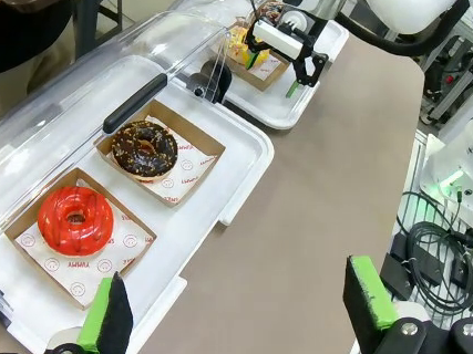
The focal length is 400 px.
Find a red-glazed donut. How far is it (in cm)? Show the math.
Pixel: (75, 218)
Opposite edges: (38, 221), (113, 221)
Apparent span = 113 - 38 = 75 px
Physical span ~ 9.5 cm
Depth = focal length * physical span / apparent span = 400 * 9.5 / 75 = 50.7 cm
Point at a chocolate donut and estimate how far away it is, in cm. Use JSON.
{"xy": [145, 151], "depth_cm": 58.9}
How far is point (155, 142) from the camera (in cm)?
59.9
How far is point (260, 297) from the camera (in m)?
0.551
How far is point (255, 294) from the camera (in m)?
0.550
